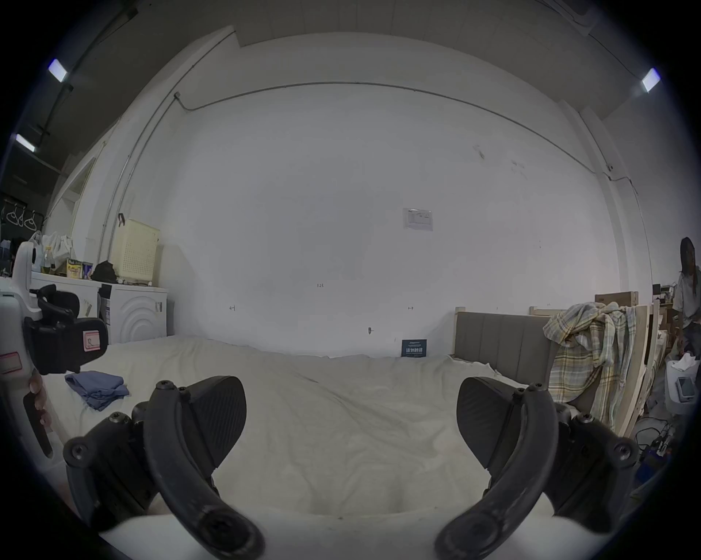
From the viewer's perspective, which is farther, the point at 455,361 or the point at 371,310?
the point at 371,310

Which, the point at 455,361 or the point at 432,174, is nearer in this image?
the point at 455,361

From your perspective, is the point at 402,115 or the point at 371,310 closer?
the point at 371,310

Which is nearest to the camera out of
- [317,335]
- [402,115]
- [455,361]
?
[455,361]

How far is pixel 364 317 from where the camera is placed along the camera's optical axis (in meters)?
1.330

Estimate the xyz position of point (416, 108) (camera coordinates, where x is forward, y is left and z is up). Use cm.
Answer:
(154.4, -66.6, 173.0)

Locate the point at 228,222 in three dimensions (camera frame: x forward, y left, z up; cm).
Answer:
(139.9, 95.2, 45.4)

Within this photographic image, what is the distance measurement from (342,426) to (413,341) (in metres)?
0.942

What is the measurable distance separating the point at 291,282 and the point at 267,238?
37.2 cm

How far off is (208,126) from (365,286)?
2442 mm

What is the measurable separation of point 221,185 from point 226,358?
140.0cm

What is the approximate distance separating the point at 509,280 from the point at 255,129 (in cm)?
263.1

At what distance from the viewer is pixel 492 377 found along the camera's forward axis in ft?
2.244

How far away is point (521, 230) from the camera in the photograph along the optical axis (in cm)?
139.7

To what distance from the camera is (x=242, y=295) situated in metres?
1.338

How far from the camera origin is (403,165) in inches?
57.43

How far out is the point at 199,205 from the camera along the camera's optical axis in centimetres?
141.6

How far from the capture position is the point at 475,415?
0.068 meters

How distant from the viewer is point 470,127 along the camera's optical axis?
4.969 ft

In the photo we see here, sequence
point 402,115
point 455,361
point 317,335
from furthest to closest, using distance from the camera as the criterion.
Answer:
point 402,115 > point 317,335 > point 455,361

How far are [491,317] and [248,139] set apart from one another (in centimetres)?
230.5

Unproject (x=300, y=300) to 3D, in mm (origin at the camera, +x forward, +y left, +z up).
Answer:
(1338, 331, -134)

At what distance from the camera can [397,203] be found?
1.422 meters
